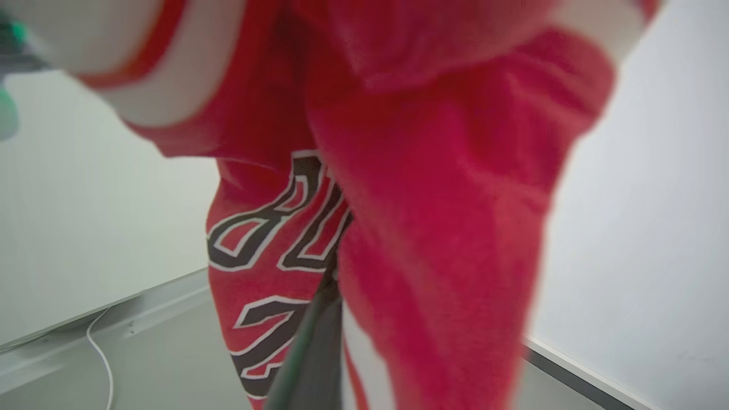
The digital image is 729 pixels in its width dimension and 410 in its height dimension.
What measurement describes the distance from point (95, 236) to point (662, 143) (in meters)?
0.992

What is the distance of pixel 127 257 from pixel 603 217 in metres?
0.949

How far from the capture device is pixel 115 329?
0.563m

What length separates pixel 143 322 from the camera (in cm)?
59.3

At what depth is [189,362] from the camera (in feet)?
1.632

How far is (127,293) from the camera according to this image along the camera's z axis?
56.9 centimetres

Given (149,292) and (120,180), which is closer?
(120,180)

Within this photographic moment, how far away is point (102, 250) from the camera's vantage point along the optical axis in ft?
1.733

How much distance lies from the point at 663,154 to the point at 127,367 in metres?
0.968

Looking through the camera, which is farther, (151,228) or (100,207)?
(151,228)

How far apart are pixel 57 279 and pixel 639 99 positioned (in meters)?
1.028

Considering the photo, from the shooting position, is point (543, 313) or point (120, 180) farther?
point (543, 313)

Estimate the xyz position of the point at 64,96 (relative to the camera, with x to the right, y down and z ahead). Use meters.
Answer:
(-0.483, -0.212, 0.420)

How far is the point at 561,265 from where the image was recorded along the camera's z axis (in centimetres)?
56.3

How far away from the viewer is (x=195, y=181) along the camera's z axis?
64.2 cm

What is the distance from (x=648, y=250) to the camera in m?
0.452

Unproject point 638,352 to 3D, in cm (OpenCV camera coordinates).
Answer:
(53.5, 24.4, 50.6)

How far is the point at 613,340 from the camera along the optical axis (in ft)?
1.750

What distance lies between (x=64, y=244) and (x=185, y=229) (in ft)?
0.737

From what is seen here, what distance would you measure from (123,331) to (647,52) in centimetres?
106.0

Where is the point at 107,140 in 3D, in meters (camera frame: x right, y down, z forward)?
(-0.455, -0.154, 0.475)
